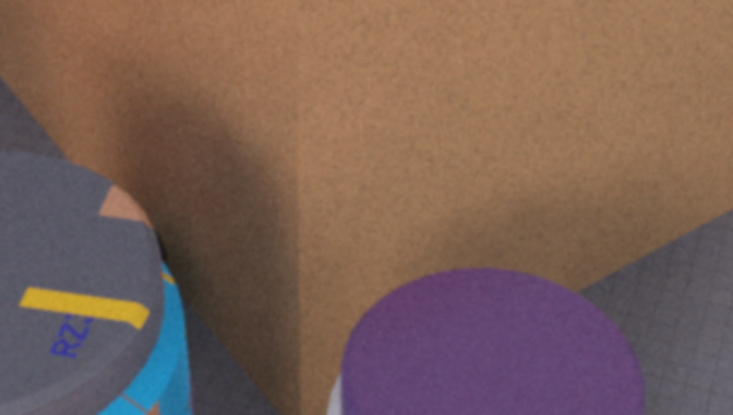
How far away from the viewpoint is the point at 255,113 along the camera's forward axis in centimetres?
34.6

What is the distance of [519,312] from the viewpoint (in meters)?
0.320

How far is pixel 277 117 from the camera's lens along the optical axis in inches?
13.21

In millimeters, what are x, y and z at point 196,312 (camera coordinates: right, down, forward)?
(-58, 36, 451)

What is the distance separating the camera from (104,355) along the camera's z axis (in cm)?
25.4

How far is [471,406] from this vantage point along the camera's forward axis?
29.8 cm

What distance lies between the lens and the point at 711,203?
1.596 ft

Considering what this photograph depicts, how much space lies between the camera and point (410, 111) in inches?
13.82

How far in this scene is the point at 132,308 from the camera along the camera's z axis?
0.262 metres

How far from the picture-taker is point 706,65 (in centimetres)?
42.7
